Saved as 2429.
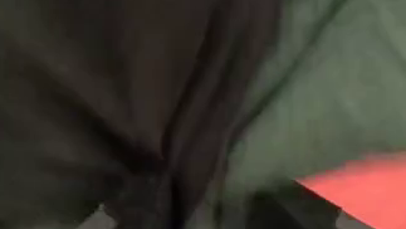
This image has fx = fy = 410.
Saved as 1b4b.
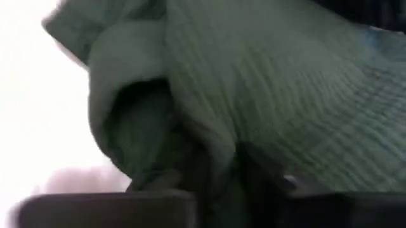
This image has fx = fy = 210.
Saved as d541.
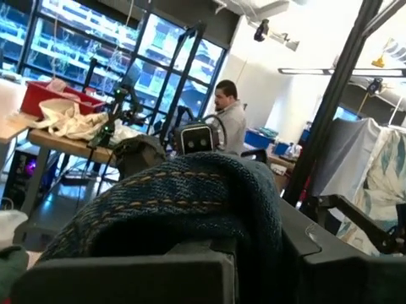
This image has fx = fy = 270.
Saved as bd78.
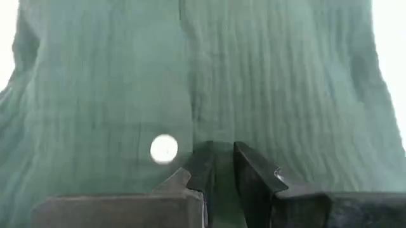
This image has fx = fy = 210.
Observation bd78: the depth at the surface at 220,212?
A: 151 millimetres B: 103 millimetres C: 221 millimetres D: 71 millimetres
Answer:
B: 103 millimetres
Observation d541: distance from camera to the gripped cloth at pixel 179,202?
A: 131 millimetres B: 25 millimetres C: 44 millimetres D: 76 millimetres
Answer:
D: 76 millimetres
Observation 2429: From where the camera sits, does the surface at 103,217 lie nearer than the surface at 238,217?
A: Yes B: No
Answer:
A: Yes
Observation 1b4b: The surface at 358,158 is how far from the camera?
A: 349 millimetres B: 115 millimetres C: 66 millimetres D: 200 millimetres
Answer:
B: 115 millimetres
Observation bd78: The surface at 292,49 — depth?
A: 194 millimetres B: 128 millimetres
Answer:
B: 128 millimetres
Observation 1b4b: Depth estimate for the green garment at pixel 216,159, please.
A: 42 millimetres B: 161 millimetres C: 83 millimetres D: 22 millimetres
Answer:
C: 83 millimetres
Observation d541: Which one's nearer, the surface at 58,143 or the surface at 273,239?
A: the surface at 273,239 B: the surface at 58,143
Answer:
A: the surface at 273,239
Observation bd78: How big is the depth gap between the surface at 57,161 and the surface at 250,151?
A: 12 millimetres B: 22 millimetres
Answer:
B: 22 millimetres
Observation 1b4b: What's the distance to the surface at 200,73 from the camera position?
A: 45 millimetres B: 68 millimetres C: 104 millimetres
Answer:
C: 104 millimetres
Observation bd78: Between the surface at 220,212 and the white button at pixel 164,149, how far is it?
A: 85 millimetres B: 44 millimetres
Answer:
B: 44 millimetres
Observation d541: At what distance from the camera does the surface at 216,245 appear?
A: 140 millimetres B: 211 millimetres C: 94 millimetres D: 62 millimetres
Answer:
D: 62 millimetres
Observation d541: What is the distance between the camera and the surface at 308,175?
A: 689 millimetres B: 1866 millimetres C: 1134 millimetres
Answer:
A: 689 millimetres
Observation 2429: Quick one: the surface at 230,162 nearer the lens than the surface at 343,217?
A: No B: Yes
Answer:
A: No
